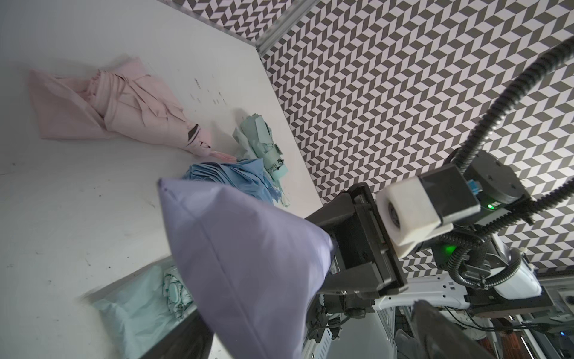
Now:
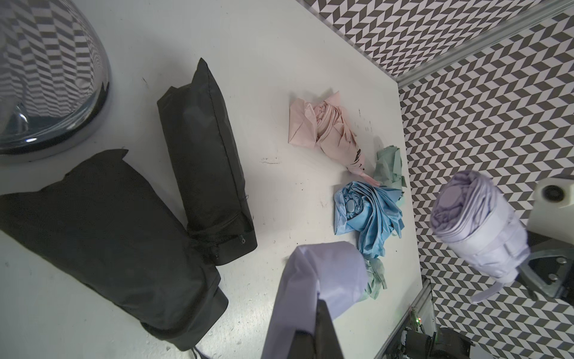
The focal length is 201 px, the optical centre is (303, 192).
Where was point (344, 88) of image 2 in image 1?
[163, 54]
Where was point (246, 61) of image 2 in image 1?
out of view
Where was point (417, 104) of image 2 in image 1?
[285, 67]
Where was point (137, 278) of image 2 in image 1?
out of view
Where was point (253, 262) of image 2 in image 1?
out of view
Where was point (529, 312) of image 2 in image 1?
hidden
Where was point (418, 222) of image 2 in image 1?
[318, 183]
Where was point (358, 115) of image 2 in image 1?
[200, 86]
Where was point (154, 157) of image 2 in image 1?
out of view
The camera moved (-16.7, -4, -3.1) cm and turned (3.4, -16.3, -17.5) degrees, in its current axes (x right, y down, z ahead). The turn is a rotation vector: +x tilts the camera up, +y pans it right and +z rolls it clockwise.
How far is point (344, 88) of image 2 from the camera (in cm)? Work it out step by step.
Same point in image 1: (163, 54)
Lens distortion: small, but non-square pixels can throw off triangulation
Depth by eye ≈ 48.3 cm
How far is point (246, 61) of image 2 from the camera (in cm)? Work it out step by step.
Same point in image 1: out of view, so can't triangulate
Depth by eye ≈ 29.8 cm
